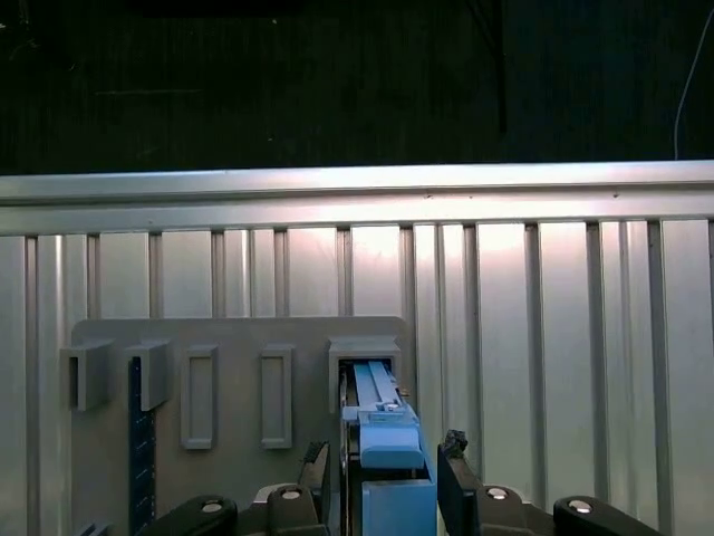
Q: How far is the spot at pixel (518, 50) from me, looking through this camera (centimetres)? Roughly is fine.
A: 109 centimetres
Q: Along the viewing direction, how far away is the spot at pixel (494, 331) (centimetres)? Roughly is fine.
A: 28 centimetres
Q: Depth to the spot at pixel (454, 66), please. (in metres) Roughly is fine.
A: 1.08 metres
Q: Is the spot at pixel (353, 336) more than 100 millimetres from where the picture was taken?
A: yes
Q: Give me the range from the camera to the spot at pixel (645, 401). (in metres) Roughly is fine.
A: 0.28 metres
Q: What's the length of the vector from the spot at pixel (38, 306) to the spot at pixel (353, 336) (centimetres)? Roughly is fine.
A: 20 centimetres
